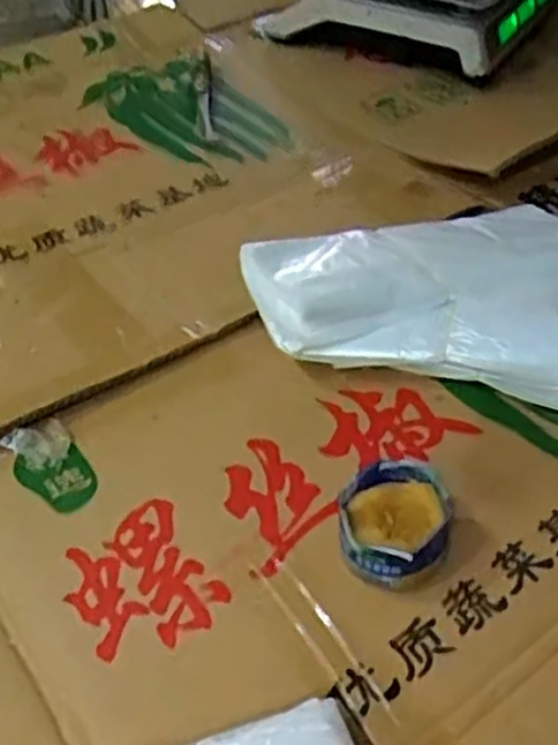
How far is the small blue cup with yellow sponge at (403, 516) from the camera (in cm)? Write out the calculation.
Edge pixels: (398, 459), (397, 588)
Physical size: about 8.2 cm
Apparent size = sqrt((398 - 397)^2 + (588 - 459)^2) = 129 px
Focal length: about 800 px
Depth = focal length * physical size / apparent size = 800 * 8.2 / 129 = 50.9 cm
